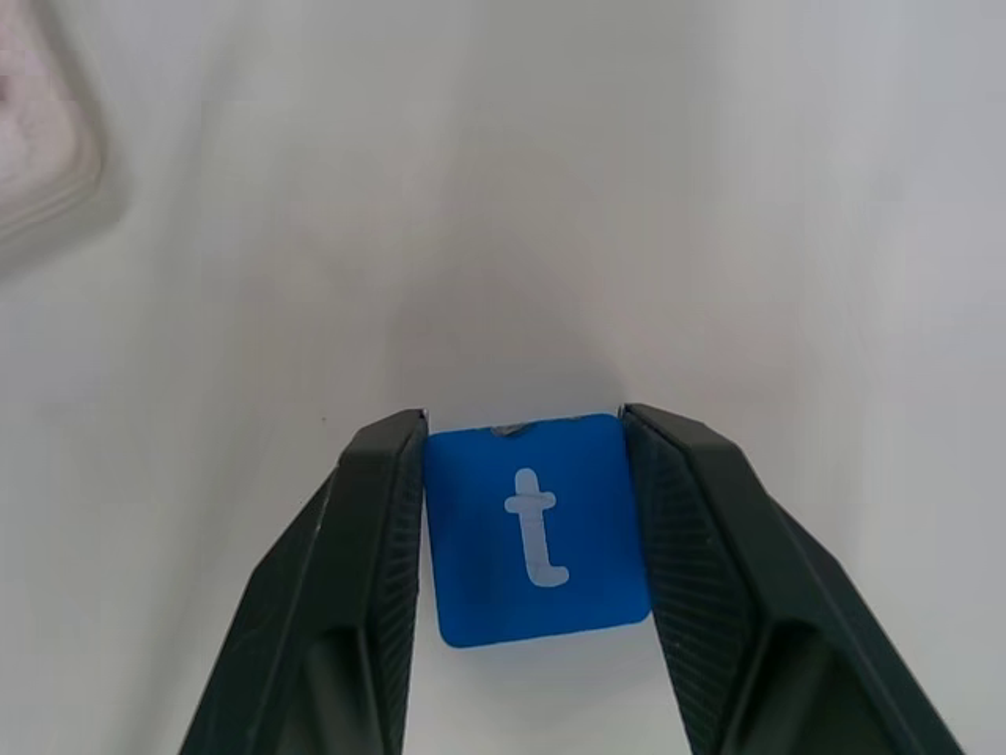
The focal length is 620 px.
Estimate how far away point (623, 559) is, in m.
0.09
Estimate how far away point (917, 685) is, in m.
0.06
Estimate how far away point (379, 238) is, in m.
0.11
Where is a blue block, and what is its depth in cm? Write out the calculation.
Pixel: (505, 590)
Edges: (431, 543), (635, 514)
Apparent size = sqrt((635 - 431)**2 + (543 - 514)**2) = 206 px
Real size ~ 3.1 cm
Distance = focal length * real size / apparent size = 620 * 3.1 / 206 = 9.3 cm
